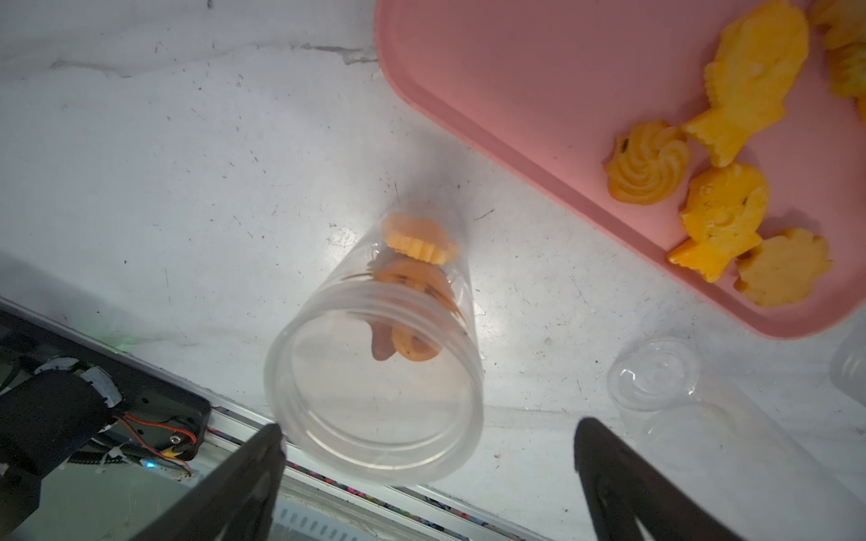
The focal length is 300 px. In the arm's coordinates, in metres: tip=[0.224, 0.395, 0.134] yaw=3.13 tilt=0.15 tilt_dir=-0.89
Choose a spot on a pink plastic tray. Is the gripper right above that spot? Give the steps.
Pink plastic tray: at (536, 77)
Spot straight below the gripper: (430, 433)
Error right in the picture ≈ 0.044 m
Error up in the picture ≈ 0.112 m
Picture right, in the arm's axes = (cos(yaw), sin(yaw)) = (cos(3.13), sin(3.13)) = (-1.000, 0.012)
Picture up, in the arm's axes = (-sin(yaw), cos(yaw)) = (-0.012, -1.000)
Move = error right × picture right + error up × picture up = 0.044 × (-1.000, 0.012) + 0.112 × (-0.012, -1.000) = (-0.045, -0.111) m
Goal = tip + move = (0.224, 0.395) + (-0.045, -0.111) = (0.179, 0.284) m
Distance to move = √((-0.045)² + (-0.111)²) = 0.120 m
Lined up (within 0.02 m)? 0.120 ≥ 0.02, so no
